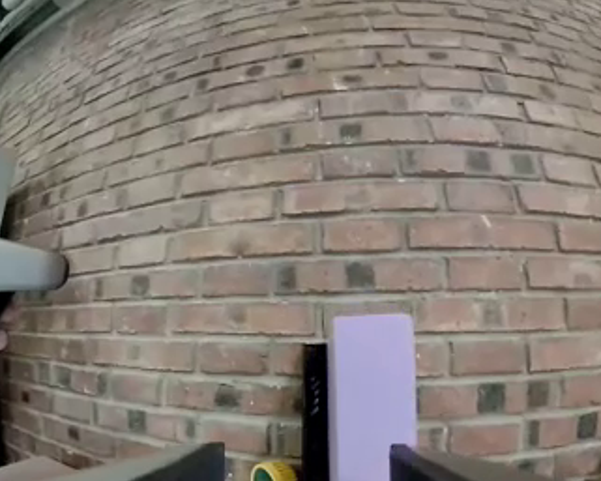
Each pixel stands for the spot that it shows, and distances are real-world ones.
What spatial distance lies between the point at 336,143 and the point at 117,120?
511 mm

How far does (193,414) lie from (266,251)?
0.911ft

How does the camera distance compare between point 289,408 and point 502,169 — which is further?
point 502,169

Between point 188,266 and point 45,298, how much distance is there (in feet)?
1.263

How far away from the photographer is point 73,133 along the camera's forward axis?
624 millimetres

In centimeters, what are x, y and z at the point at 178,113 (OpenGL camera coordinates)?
(-24.2, 26.7, -55.1)

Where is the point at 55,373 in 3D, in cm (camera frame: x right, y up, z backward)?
(-51.4, -24.7, -42.9)

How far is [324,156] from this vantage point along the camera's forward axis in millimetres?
457

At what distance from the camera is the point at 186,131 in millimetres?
529

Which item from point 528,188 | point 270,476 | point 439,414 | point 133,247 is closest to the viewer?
point 270,476

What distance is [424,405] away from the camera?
31.8cm

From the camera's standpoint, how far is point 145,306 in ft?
1.420

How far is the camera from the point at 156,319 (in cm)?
42.2

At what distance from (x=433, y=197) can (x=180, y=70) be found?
23.49 inches

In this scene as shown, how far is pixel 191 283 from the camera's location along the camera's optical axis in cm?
42.9

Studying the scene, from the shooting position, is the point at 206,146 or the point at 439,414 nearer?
the point at 439,414

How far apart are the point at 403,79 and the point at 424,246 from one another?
0.315 meters

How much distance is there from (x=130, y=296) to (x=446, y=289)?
1.668 ft

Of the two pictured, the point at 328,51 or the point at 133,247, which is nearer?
the point at 133,247

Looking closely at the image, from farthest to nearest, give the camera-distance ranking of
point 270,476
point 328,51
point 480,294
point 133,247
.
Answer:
point 328,51 > point 133,247 > point 480,294 > point 270,476

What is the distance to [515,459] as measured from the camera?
10.45 inches

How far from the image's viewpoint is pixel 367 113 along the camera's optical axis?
471 millimetres

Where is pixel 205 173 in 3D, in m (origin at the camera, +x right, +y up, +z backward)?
(-0.164, 0.121, -0.488)
